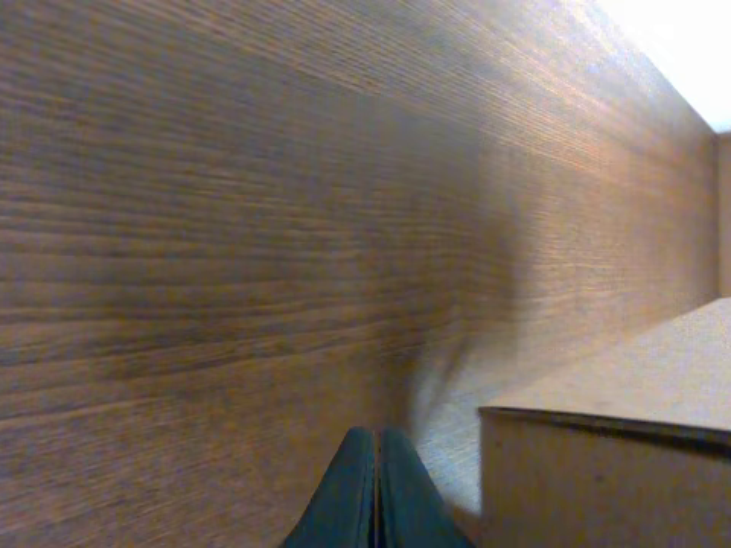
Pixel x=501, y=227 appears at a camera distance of 28 cm.
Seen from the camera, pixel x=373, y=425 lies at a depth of 20 cm.
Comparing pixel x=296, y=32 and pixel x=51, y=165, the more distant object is pixel x=296, y=32.
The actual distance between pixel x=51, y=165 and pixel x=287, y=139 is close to 7 cm.
